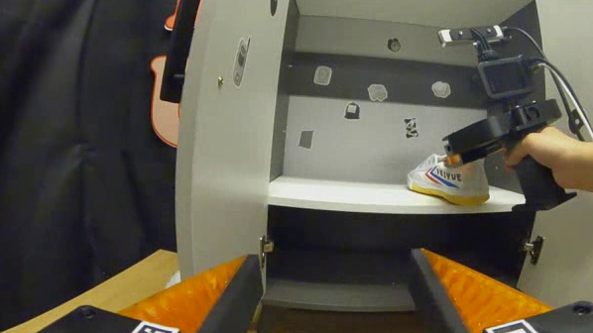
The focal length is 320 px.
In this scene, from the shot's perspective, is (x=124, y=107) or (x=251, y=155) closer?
(x=251, y=155)

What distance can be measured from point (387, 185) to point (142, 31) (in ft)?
3.07

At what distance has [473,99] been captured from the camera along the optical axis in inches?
26.69

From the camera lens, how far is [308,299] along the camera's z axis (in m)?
0.50

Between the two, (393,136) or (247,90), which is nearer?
(247,90)

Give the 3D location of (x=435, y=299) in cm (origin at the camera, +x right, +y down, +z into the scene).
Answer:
(5.1, 6.2, 10.6)

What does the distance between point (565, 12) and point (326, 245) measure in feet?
2.39

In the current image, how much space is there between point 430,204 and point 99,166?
96.2cm

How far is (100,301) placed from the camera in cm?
52.0

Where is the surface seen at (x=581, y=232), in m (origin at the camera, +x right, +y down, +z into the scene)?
(0.390, 0.133, 0.305)

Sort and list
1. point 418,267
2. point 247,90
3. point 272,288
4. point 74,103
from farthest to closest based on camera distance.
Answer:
1. point 74,103
2. point 272,288
3. point 247,90
4. point 418,267

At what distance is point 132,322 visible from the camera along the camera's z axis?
0.266 feet

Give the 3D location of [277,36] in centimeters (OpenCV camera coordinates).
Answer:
(-3.1, -20.7, 41.2)

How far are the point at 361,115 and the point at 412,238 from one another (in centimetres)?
36.4

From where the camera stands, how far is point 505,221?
21.59 inches

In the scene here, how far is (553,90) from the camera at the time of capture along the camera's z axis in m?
0.38

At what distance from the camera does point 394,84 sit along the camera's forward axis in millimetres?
682

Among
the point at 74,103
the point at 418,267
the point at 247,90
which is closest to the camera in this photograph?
the point at 418,267

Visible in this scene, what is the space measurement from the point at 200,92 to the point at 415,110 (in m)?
0.59

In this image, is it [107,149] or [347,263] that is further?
[107,149]

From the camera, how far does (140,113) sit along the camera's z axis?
0.94 meters

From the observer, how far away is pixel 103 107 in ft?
2.87

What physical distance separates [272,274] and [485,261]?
1.480ft
